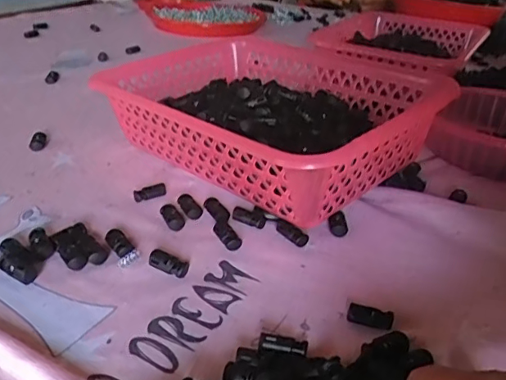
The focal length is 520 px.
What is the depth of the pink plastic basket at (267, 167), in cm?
50.7
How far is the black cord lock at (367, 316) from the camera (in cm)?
32.2
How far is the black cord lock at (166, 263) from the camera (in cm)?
35.7
